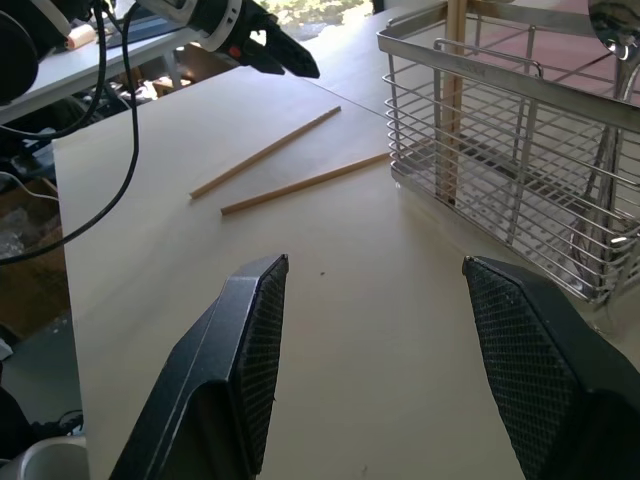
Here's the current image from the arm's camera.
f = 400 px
The spot at pixel (434, 67) has a depth from the camera of 10 inches.
The spot at pixel (435, 146) has a depth from the camera of 13 inches.
The spot at pixel (161, 297) has a depth from the camera of 13 inches.
